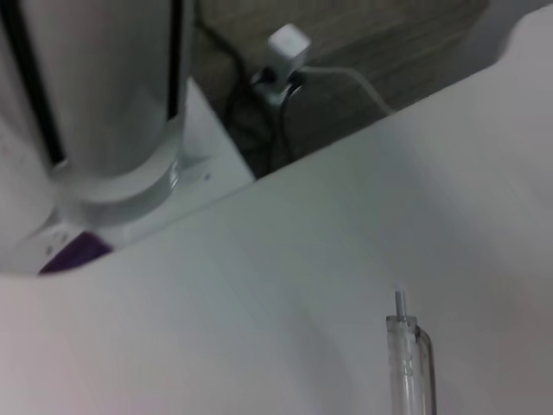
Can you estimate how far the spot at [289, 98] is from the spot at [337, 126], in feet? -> 0.4ft
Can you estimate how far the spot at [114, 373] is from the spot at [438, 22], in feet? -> 4.8ft
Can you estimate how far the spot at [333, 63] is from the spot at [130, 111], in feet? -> 2.7ft
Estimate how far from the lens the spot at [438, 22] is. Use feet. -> 4.8ft
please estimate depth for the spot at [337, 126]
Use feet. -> 4.1ft
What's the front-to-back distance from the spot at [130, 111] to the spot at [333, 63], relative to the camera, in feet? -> 2.4ft
